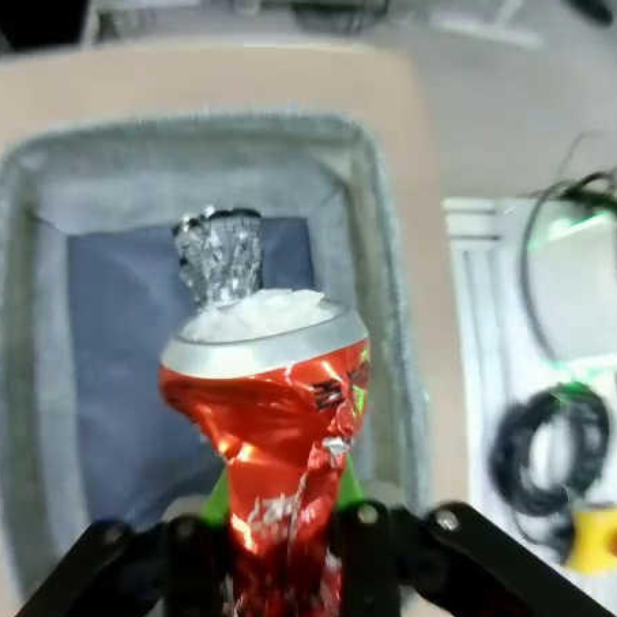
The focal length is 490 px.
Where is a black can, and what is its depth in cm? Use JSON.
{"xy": [221, 258], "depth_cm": 27.2}
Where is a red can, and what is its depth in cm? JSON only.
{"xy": [273, 424], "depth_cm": 10.5}
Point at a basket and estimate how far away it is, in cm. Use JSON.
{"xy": [8, 342], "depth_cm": 24.7}
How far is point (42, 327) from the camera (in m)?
0.293
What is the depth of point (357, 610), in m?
0.078
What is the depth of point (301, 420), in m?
0.105
